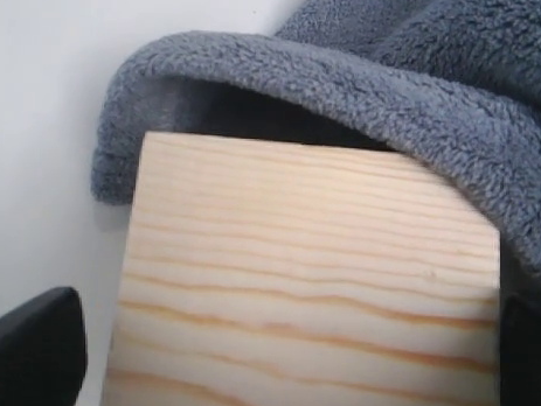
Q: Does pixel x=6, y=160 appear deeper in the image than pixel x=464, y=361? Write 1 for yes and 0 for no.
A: 1
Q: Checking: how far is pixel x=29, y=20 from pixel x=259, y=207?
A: The Euclidean distance from pixel x=29, y=20 to pixel x=259, y=207 measures 156 millimeters.
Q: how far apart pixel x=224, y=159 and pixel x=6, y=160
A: A string stretched from pixel x=224, y=159 to pixel x=6, y=160 would measure 126 millimeters.
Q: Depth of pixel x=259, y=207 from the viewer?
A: The image puts pixel x=259, y=207 at a depth of 117 millimeters.
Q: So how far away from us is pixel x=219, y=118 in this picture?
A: Seen from the camera, pixel x=219, y=118 lies at a depth of 199 millimeters.
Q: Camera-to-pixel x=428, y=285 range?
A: Along the camera's viewing axis, pixel x=428, y=285 is 113 millimeters out.
